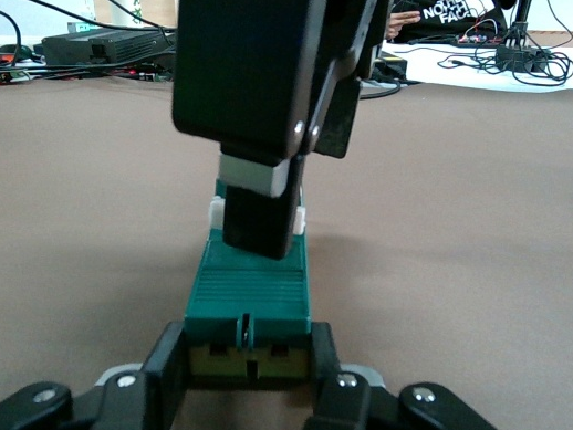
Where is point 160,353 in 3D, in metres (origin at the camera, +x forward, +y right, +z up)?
(0.135, -0.039, -0.043)

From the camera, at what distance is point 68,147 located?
1.222 ft

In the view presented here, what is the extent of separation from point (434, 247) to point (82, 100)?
18.61 inches

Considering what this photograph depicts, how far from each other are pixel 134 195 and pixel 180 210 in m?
0.04

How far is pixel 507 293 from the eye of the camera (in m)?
0.20

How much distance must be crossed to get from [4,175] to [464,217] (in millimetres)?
329

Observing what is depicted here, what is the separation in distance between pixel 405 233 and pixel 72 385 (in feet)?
0.60

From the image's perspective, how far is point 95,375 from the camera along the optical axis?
0.515 feet

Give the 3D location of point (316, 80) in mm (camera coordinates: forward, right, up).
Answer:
(130, 9, 41)

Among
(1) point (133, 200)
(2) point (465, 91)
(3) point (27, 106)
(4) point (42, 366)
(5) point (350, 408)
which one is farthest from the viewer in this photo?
(2) point (465, 91)

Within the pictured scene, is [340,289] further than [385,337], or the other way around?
[340,289]

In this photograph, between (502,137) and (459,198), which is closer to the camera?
(459,198)

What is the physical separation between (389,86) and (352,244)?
1.506 ft

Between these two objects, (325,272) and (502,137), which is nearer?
(325,272)

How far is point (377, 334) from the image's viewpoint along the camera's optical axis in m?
0.18

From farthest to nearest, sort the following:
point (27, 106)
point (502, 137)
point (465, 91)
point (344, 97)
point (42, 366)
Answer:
1. point (465, 91)
2. point (27, 106)
3. point (502, 137)
4. point (344, 97)
5. point (42, 366)

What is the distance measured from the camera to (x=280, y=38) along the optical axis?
10.2 cm

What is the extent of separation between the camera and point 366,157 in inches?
14.26

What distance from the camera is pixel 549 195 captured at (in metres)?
0.30

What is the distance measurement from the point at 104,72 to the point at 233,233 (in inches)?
23.18

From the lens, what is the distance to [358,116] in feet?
1.57

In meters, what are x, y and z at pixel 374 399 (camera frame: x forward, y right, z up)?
(0.117, 0.024, -0.050)

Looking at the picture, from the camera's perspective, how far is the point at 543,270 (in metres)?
0.22
